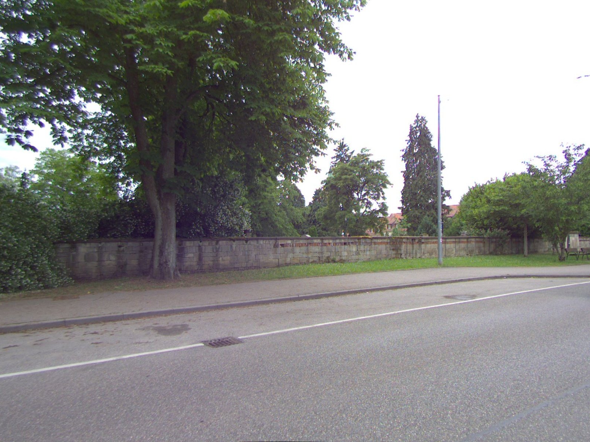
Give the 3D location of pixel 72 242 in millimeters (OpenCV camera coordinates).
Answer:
(-7526, 705, 12067)

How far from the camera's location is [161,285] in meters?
10.5

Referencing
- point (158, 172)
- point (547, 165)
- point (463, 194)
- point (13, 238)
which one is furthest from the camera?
point (463, 194)

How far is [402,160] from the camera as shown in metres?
57.3

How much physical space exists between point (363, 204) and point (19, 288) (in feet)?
185

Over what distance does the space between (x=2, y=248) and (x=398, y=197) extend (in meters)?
54.0

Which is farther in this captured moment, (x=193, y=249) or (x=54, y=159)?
(x=54, y=159)

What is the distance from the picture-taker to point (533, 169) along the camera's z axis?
21.4m

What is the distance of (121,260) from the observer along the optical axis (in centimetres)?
1282

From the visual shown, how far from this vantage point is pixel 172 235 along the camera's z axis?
39.5 feet

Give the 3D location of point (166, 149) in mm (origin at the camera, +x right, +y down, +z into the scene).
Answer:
(-4345, -2311, 12161)

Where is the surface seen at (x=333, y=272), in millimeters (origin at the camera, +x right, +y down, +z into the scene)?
(1498, 1900, 14035)

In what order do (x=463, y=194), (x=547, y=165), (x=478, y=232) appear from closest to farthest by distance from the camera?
(x=547, y=165)
(x=478, y=232)
(x=463, y=194)

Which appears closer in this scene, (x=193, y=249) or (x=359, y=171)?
(x=193, y=249)

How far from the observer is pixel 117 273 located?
41.8 feet

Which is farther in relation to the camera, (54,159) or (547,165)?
(54,159)

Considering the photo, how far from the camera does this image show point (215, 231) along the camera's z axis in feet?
50.3

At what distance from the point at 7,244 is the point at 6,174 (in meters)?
76.9

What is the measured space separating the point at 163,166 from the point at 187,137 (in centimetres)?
280

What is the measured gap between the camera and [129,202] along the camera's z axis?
1452 centimetres

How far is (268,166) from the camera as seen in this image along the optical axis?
1589 centimetres

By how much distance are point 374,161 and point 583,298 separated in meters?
48.3

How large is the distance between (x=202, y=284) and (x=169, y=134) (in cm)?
509
